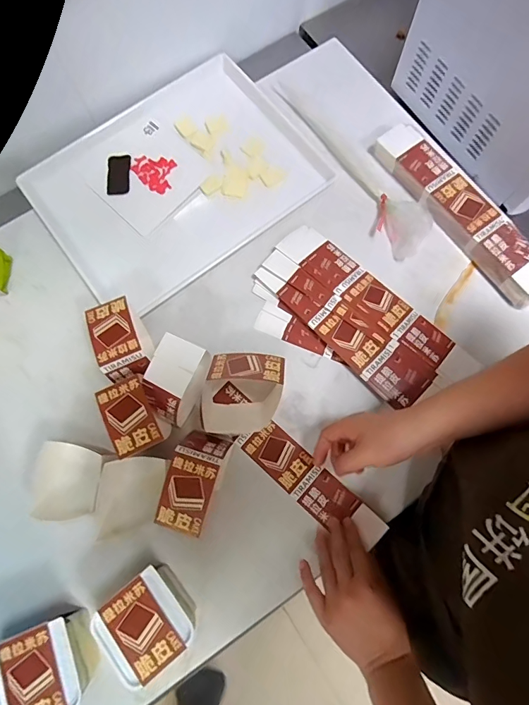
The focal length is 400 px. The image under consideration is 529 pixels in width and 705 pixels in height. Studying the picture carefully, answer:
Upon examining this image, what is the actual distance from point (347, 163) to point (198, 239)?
0.280m

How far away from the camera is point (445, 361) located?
23.40 inches

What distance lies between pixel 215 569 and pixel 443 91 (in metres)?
0.797

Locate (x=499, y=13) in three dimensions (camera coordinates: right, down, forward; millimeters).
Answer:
(292, -423, 500)

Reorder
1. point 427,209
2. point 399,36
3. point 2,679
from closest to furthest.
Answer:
point 2,679
point 427,209
point 399,36

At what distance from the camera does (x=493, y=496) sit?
0.328 meters

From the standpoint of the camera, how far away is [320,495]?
556mm

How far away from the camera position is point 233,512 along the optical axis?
562 mm

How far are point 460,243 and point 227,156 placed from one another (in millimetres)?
408

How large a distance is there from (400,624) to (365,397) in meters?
0.275

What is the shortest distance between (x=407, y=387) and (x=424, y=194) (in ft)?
1.014

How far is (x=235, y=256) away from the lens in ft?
2.112

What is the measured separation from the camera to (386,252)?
2.107 feet

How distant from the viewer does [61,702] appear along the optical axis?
0.439 meters

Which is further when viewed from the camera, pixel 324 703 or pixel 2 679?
pixel 324 703

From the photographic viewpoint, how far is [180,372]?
0.522m

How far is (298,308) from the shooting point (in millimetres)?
603

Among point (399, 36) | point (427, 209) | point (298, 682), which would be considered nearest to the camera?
point (427, 209)

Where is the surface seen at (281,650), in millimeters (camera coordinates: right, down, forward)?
(55, 991, 1335)

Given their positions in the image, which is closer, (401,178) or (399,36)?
(401,178)

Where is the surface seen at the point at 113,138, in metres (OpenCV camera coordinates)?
(-0.261, -0.369, 0.693)

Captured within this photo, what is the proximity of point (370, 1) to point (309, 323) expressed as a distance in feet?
2.103

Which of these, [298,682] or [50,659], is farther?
[298,682]
